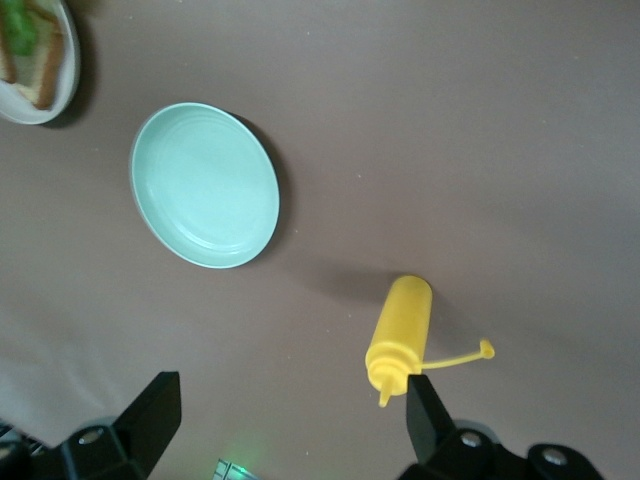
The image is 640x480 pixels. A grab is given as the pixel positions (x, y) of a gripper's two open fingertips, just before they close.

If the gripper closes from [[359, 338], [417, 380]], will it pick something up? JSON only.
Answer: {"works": true}

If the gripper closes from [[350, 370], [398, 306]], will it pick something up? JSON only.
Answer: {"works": false, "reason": "slips"}

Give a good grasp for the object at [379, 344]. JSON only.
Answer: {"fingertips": [[356, 346], [433, 370]]}

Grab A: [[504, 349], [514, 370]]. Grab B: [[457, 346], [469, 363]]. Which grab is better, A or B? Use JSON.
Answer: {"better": "B", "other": "misses"}

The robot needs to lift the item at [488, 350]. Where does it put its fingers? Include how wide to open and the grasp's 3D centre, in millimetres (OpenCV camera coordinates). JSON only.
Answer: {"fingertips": [[458, 345], [468, 365]], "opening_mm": 30, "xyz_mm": [163, 132, 445]}

